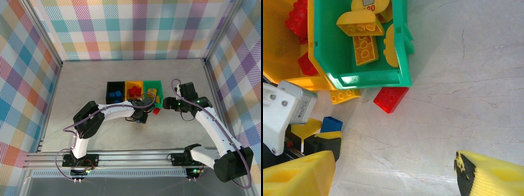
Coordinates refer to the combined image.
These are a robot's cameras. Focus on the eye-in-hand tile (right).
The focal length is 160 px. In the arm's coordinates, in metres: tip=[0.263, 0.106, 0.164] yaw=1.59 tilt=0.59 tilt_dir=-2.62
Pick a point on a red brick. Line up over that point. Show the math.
Red brick: pixel (390, 99)
Where the gripper would land: (425, 127)
Error right in the image ~ -0.046 m
Error up in the image ~ 0.043 m
Image right, in the arm's axes = (cos(yaw), sin(yaw)) = (cos(1.59), sin(1.59)) = (-0.019, 1.000)
Image up, in the arm's axes = (-sin(yaw), cos(yaw)) = (-1.000, -0.019)
Move = error right * image right + error up * image up = -0.046 * (-0.019, 1.000) + 0.043 * (-1.000, -0.019) = (-0.042, -0.047) m
Goal = tip + move = (0.263, 0.106) + (-0.042, -0.047) = (0.221, 0.059) m
Length of the move = sqrt((-0.042)**2 + (-0.047)**2) = 0.063 m
Lined up to begin with (within 0.02 m)? 0.063 >= 0.02, so no
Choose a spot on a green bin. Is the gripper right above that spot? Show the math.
Green bin: pixel (365, 77)
Where the gripper would land: (425, 127)
Error right in the image ~ -0.078 m
Error up in the image ~ 0.073 m
Image right, in the arm's axes = (cos(yaw), sin(yaw)) = (cos(1.59), sin(1.59)) = (-0.019, 1.000)
Image up, in the arm's axes = (-sin(yaw), cos(yaw)) = (-1.000, -0.019)
Move = error right * image right + error up * image up = -0.078 * (-0.019, 1.000) + 0.073 * (-1.000, -0.019) = (-0.072, -0.079) m
Goal = tip + move = (0.263, 0.106) + (-0.072, -0.079) = (0.191, 0.027) m
Length of the move = sqrt((-0.072)**2 + (-0.079)**2) = 0.107 m
Lined up (within 0.02 m)? 0.107 >= 0.02, so no
